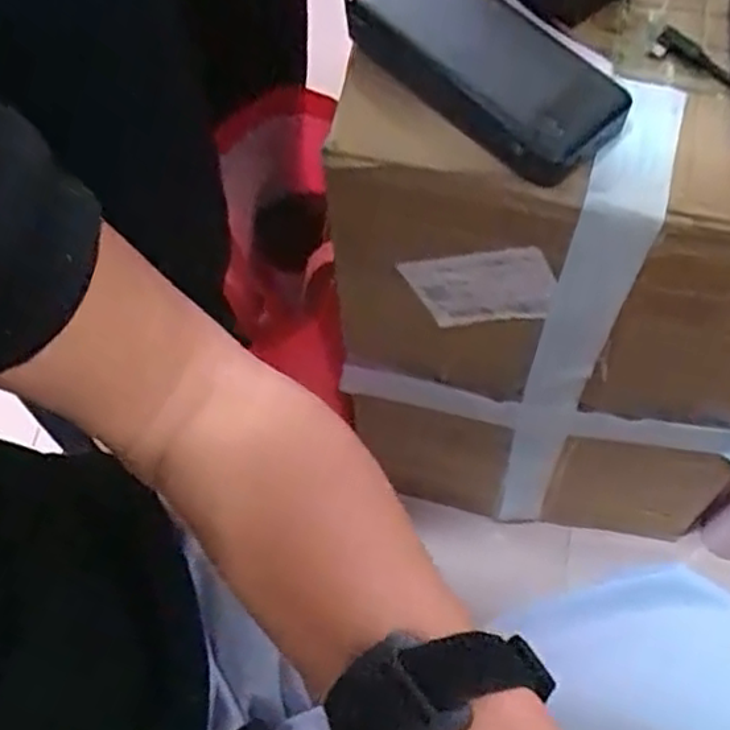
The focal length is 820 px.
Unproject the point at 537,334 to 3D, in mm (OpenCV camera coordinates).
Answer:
(121, -21, 576)

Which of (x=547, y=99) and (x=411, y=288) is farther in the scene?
(x=411, y=288)

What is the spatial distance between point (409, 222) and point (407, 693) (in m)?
0.35

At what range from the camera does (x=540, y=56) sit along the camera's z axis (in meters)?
0.48

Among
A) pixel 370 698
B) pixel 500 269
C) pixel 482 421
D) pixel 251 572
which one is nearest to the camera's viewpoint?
pixel 370 698

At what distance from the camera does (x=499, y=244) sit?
0.51 meters

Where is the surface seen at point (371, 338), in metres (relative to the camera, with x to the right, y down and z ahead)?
(0.006, -0.019, 0.662)

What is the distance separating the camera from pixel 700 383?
23.13 inches

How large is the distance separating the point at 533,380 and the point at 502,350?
1.57 inches

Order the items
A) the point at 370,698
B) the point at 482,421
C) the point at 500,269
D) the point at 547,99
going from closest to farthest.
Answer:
the point at 370,698
the point at 547,99
the point at 500,269
the point at 482,421

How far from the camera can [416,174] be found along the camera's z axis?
1.571 feet

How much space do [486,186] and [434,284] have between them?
110mm

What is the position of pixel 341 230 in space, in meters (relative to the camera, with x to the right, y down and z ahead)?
(-0.014, -0.086, 0.558)

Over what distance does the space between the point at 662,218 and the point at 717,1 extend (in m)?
0.18

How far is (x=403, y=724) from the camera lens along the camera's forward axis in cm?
21.0

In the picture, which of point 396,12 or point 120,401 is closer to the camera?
point 120,401

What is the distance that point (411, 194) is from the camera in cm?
48.5

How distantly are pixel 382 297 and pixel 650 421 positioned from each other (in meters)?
0.24

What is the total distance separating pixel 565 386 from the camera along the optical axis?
62.3cm

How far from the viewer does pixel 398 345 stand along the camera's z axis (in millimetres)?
654

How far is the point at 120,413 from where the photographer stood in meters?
0.28

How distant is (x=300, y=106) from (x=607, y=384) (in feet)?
1.32

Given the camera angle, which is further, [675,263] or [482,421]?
[482,421]
